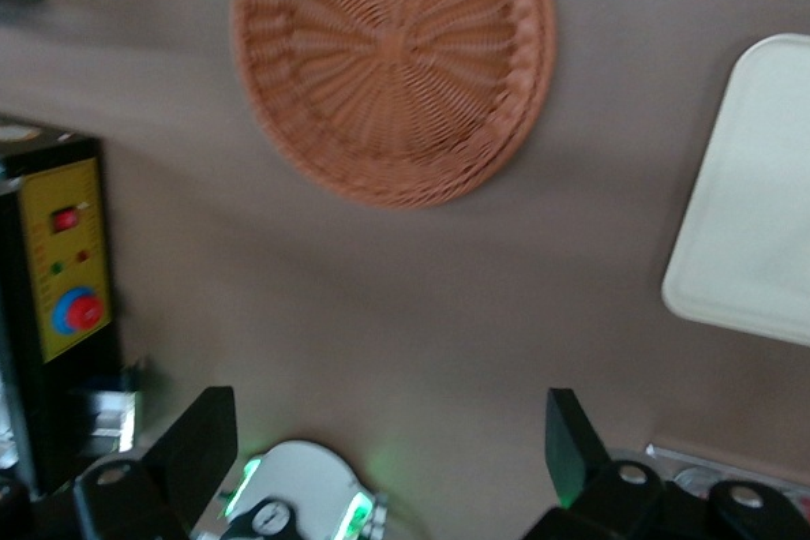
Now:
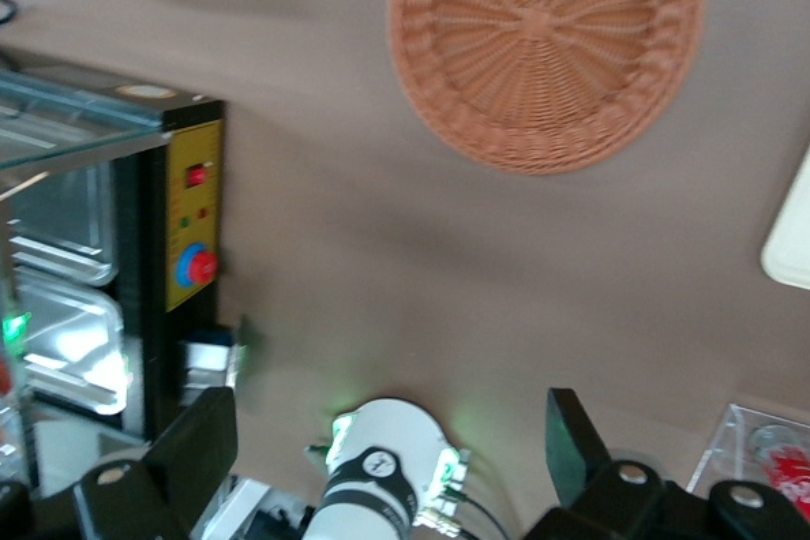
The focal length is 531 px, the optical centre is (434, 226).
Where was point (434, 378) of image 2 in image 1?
[342, 419]
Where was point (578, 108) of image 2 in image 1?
[449, 134]
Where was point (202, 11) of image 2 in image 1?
[65, 46]
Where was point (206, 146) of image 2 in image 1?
[78, 187]
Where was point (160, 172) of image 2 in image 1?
[12, 220]
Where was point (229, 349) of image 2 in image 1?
[124, 395]
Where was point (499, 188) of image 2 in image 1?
[381, 221]
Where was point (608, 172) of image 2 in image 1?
[491, 201]
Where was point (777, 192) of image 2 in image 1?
[672, 218]
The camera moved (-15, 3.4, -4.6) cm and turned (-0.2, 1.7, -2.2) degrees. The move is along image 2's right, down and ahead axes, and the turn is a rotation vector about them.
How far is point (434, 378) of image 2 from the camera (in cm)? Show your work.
Same point in image 1: (342, 419)
Lens distortion: small
Corrected for the turn = (342, 419) rotated by (0.2, -1.7, 2.2) degrees = (318, 414)
Parallax in x = 318 − 434 = -116 px
Pixels from centre = 318 − 434 = -116 px
Depth = (focal length × move right − pixels from centre × move ahead) ÷ parallax = (531 × (-15) − (-116) × (-4.6)) ÷ (-116) = (-7965 − 533.6) ÷ (-116) = -8498.6 ÷ (-116) = 73.3 cm
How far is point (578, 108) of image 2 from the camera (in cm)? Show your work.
Same point in image 1: (449, 134)
Lens distortion: small
Corrected for the turn = (449, 134) rotated by (0.2, -1.7, 2.2) degrees = (437, 132)
Parallax in x = 437 − 578 = -141 px
Pixels from centre = 437 − 434 = 3 px
Depth = (focal length × move right − pixels from centre × move ahead) ÷ parallax = (531 × (-15) − 3 × (-4.6)) ÷ (-141) = (-7965 − (-13.8)) ÷ (-141) = -7951.2 ÷ (-141) = 56.4 cm
